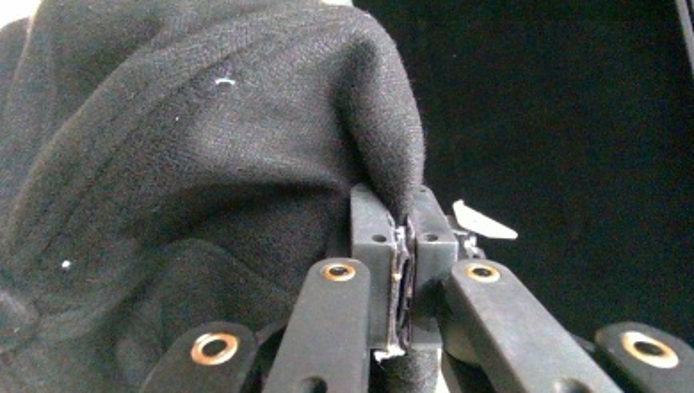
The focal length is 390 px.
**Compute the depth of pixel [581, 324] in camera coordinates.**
110.2 centimetres

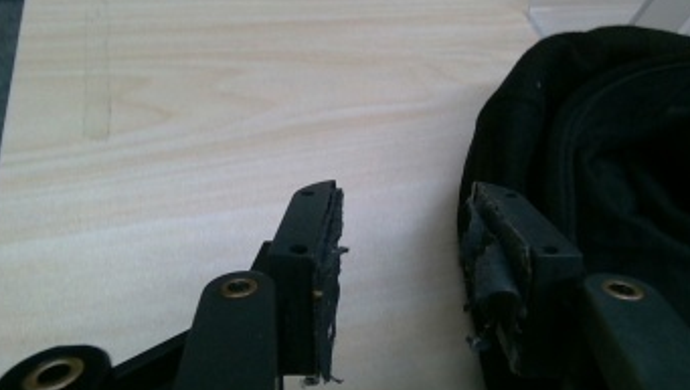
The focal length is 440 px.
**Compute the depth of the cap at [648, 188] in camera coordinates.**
16.6 centimetres

